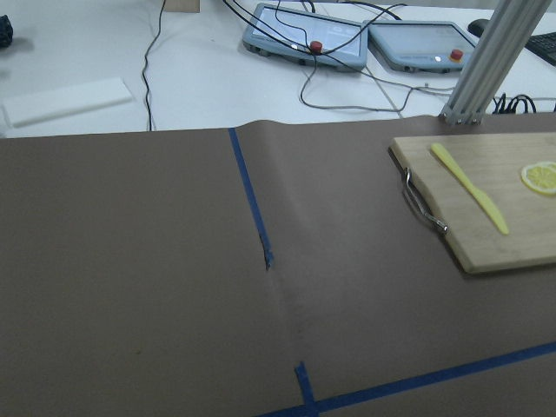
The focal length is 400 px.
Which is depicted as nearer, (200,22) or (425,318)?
(425,318)

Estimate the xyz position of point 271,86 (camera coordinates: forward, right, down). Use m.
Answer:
(0.876, -0.015, -0.270)

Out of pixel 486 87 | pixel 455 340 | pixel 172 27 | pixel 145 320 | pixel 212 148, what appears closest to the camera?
pixel 145 320

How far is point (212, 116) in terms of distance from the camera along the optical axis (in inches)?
30.77

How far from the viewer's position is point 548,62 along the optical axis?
1.168 metres

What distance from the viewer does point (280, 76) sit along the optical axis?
91.0cm

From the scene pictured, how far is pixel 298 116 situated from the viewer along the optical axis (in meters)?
0.821

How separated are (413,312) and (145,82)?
2.230ft

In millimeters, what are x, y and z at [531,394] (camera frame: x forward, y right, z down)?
(396, 249, 182)

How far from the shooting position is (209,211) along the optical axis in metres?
0.492

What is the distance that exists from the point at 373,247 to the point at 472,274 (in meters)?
0.121

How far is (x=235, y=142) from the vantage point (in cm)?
58.0

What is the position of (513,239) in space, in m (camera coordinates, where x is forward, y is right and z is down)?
(0.509, 0.297, 0.036)

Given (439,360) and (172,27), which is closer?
(439,360)

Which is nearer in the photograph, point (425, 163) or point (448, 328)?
point (448, 328)

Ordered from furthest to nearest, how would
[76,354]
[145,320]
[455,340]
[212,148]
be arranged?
1. [212,148]
2. [455,340]
3. [145,320]
4. [76,354]

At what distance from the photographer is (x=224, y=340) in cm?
39.0

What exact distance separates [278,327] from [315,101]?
58.4 centimetres

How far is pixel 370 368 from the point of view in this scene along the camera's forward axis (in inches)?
15.42

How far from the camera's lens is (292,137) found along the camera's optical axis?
1.986 feet

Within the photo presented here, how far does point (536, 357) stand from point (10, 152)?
657mm

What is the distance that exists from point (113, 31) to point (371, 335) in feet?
2.929

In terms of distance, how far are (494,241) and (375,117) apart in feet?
1.426
